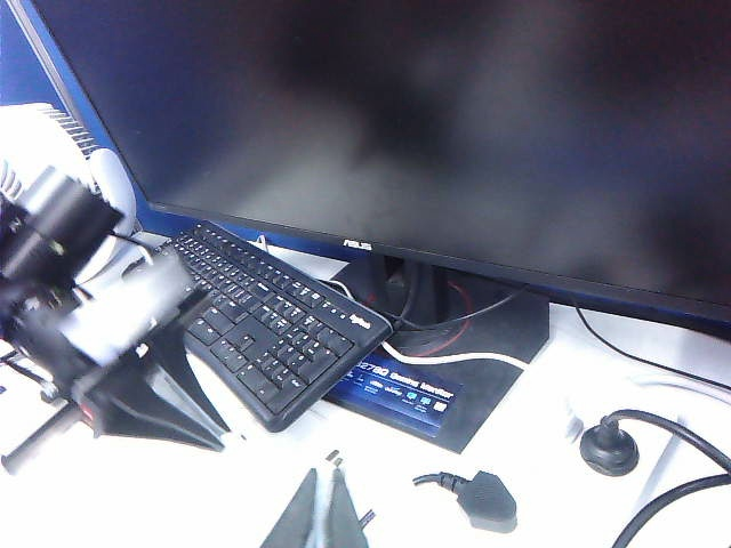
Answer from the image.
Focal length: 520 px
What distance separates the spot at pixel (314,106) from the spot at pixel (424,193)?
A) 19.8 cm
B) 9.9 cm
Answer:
B
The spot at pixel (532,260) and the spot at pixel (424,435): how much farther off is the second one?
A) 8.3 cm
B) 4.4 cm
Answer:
A
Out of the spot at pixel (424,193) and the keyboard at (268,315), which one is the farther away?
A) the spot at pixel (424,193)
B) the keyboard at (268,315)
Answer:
B
